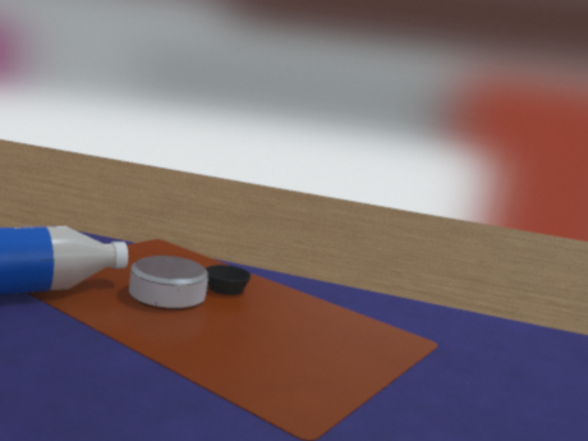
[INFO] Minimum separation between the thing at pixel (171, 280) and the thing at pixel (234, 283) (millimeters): 9
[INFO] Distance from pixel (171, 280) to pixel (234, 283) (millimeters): 91
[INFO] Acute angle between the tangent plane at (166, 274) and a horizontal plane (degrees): 2
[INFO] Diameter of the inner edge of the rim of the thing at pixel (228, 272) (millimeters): 53
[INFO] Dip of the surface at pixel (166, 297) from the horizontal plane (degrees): 90
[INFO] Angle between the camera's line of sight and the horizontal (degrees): 13
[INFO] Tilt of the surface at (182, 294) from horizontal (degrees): 90
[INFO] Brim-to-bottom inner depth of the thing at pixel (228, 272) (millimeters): 15
